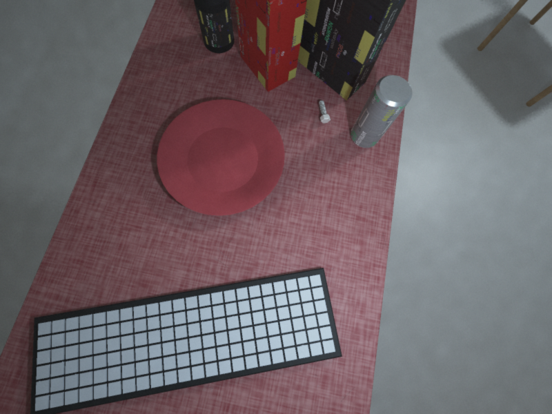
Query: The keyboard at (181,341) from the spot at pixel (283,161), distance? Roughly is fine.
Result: around 319 mm
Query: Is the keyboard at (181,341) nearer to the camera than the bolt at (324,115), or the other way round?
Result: the keyboard
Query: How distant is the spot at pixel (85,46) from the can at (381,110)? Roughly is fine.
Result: around 1638 mm
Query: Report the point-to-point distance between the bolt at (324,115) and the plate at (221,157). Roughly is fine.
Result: around 202 mm
